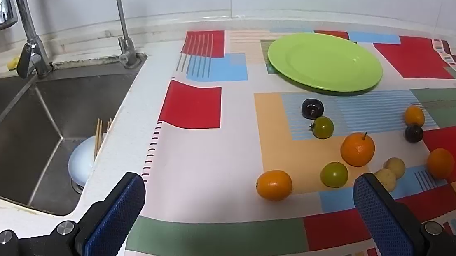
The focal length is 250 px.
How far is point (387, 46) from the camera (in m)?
0.538
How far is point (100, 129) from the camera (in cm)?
52.0
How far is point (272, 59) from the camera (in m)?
0.433
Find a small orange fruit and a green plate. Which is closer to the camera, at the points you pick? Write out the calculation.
Small orange fruit: pixel (273, 184), depth ≈ 23.3 cm
Green plate: pixel (326, 62), depth ≈ 46.1 cm
Depths: 23.3 < 46.1
Answer: small orange fruit
